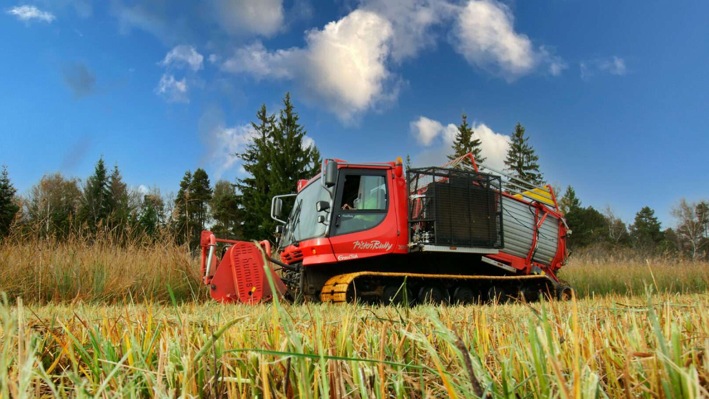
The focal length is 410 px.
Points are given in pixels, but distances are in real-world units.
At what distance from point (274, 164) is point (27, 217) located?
2313 cm

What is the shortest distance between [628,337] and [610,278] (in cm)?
1500

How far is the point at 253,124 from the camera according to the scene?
42.6 m

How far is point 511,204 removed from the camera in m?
8.82

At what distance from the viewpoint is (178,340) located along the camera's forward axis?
136 centimetres

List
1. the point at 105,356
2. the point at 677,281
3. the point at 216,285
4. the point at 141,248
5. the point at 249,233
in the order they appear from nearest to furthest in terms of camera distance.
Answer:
the point at 105,356 → the point at 216,285 → the point at 141,248 → the point at 677,281 → the point at 249,233

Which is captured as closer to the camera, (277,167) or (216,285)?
(216,285)

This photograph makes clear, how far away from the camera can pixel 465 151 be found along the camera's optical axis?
4781 cm

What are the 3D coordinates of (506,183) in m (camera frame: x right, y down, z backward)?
(3.30, -0.35, -8.85)

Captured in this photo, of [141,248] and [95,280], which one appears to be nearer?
[95,280]

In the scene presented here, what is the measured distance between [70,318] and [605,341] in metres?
2.51

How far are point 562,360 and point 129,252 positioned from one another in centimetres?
839

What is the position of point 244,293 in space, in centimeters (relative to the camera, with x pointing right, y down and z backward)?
(-178, 152, -659)

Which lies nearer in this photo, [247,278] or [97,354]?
[97,354]

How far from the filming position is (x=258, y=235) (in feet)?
104

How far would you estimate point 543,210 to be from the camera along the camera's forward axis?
9.38 metres

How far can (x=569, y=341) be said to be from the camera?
1.26m

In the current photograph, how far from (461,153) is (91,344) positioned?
48.5 meters

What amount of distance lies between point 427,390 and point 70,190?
167 feet

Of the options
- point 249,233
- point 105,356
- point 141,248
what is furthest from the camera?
point 249,233

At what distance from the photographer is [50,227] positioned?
27.7 feet

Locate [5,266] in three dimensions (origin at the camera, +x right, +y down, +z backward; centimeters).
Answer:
(-559, 107, -652)

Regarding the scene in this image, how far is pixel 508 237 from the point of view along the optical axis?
8.55 meters
